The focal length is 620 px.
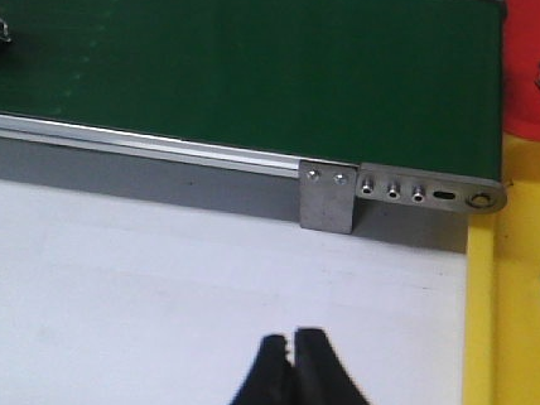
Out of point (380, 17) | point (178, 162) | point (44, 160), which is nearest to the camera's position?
point (178, 162)

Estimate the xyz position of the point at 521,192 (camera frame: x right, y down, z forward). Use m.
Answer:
(0.166, -0.007, 0.408)

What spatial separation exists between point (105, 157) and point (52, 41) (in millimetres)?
84

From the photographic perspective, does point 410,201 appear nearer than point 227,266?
Yes

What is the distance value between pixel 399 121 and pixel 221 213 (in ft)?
0.43

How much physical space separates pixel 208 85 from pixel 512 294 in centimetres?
22.1

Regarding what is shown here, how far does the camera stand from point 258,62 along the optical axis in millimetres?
389

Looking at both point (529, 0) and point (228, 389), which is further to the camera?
point (529, 0)

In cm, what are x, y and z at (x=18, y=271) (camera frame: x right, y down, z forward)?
(-15.7, 4.3, 39.4)

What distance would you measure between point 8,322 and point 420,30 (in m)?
0.31

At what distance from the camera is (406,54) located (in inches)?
15.22

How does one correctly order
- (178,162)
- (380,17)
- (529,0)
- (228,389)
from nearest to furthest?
(228,389) < (178,162) < (380,17) < (529,0)

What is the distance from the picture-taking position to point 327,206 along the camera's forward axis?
37.4 cm

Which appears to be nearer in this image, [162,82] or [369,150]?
[369,150]

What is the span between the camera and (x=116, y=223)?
16.18 inches

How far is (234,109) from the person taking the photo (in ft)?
1.21

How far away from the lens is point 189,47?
39.9 cm

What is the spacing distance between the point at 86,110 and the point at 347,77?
15.7 centimetres

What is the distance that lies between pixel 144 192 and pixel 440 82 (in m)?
0.21

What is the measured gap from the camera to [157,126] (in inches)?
14.28

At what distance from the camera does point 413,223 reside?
400mm

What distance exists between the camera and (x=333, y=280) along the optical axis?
37.9 centimetres

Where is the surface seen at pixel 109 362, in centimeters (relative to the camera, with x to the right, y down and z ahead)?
(-9.1, 9.1, 35.7)
